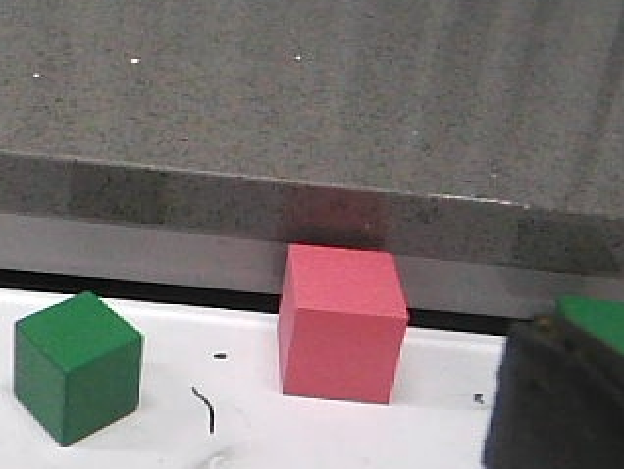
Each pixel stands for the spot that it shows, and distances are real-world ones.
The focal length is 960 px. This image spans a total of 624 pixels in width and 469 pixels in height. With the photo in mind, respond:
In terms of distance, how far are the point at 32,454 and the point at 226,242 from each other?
0.167m

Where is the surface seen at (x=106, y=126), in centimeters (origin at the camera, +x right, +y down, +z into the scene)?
(-12.4, -6.5, 57.3)

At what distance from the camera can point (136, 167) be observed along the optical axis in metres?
0.540

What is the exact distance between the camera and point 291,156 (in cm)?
57.5

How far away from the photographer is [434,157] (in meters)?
0.603

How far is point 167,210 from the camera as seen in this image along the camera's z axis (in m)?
0.556

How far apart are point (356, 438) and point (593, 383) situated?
443 mm

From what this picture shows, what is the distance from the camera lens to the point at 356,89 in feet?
2.208

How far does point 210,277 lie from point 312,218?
75 millimetres

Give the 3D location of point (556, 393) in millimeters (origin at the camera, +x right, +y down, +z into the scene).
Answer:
(22, 15, 96)

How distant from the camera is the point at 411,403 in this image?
554 millimetres

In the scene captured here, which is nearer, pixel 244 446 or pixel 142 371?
pixel 244 446

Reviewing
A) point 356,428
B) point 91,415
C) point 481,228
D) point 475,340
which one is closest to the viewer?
point 91,415

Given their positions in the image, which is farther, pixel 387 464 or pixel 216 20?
pixel 216 20

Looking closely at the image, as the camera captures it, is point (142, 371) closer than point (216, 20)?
Yes

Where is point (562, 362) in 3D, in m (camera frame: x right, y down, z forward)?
(0.023, 0.012, 0.095)

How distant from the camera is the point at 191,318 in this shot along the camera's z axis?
1.905 feet

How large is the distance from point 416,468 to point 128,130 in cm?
24.9

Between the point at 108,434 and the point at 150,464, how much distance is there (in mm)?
28

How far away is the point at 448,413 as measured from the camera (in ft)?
1.815

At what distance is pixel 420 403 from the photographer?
555 mm

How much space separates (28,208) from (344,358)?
20.0 cm

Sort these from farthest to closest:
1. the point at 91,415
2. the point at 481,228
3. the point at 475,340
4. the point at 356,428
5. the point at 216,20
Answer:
the point at 216,20, the point at 475,340, the point at 481,228, the point at 356,428, the point at 91,415
